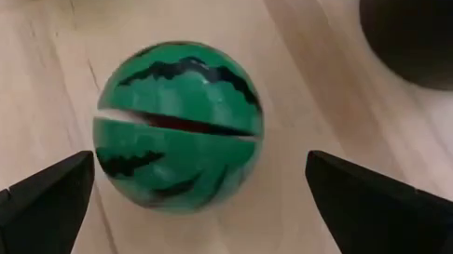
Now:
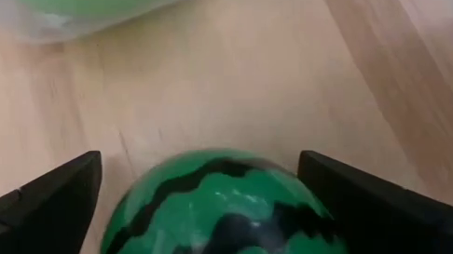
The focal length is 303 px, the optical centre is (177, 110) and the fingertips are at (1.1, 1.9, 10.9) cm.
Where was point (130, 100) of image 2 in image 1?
[97, 41]
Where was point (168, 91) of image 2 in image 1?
[126, 33]
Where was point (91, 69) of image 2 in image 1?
[64, 15]
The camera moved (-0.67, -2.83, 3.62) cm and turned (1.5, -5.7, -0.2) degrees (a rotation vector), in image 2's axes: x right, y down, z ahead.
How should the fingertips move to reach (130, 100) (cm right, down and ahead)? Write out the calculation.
In image 1: (97, 41)
Lens distortion: small
Without the rotation = (97, 41) rotated by (-1.5, 5.7, 0.2) degrees = (129, 50)
Parallax in y = 50 - 100 = -50 px
Pixels from centre = 50 - 110 = -60 px
Depth = (focal length * move down - pixels from centre * move ahead) / parallax = (303 * (-2.83) - (-60) * 3.62) / (-50) = (-857.49 - (-217.2)) / (-50) = -640.29 / (-50) = 12.8 cm
Right of the camera = (x - centre x) * depth / focal length = (130 - 177) * 12.8 / 303 = -2.0 cm
Down from the camera = (y - centre y) * depth / focal length = (100 - 110) * 12.8 / 303 = -0.4 cm
Offset = (right, down, depth) - fingertips = (-2.0, -0.4, 12.8) - (1.1, 1.9, 10.9) = (-3.1, -2.3, 1.9) cm
Between the fingers? no
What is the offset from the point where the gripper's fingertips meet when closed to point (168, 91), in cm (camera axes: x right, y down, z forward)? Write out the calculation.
In image 1: (126, 33)
Lens distortion: small
Without the rotation = (126, 33) rotated by (-1.5, 5.7, 0.2) degrees = (157, 42)
Parallax in y = 42 - 91 = -49 px
Pixels from centre = 42 - 110 = -68 px
Depth = (focal length * move down - pixels from centre * move ahead) / parallax = (303 * (-2.83) - (-68) * 3.62) / (-49) = (-857.49 - (-246.16)) / (-49) = -611.33 / (-49) = 12.5 cm
Right of the camera = (x - centre x) * depth / focal length = (168 - 177) * 12.5 / 303 = -0.4 cm
Down from the camera = (y - centre y) * depth / focal length = (91 - 110) * 12.5 / 303 = -0.8 cm
Offset = (right, down, depth) - fingertips = (-0.4, -0.8, 12.5) - (1.1, 1.9, 10.9) = (-1.5, -2.7, 1.6) cm
Between the fingers? no
